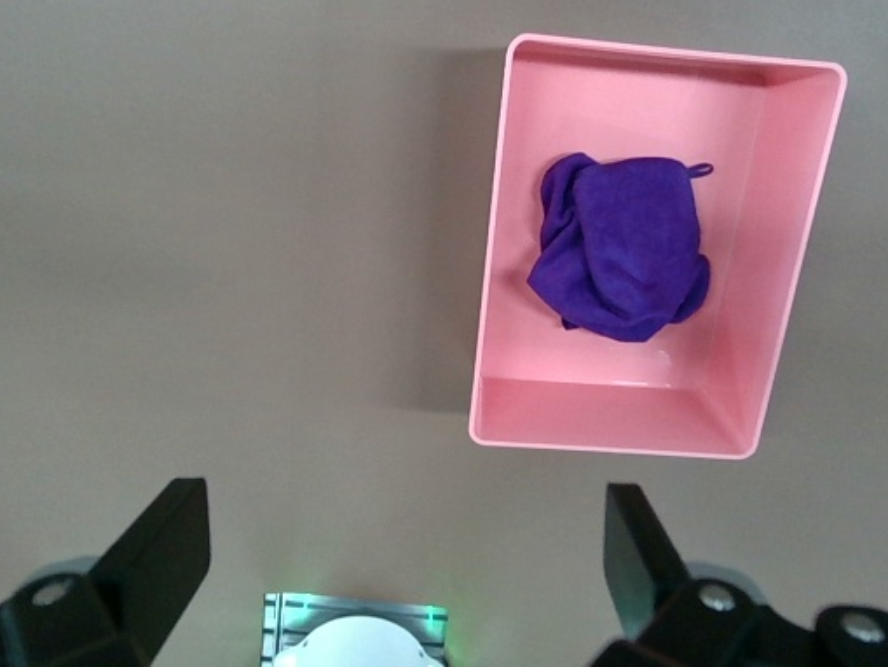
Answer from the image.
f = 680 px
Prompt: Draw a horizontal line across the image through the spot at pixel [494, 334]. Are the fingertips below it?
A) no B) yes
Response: B

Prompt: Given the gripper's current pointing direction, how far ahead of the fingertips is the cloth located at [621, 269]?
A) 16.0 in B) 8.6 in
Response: A

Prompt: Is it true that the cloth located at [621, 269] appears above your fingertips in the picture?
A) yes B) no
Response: A

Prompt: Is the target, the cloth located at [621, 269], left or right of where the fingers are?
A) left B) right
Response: B

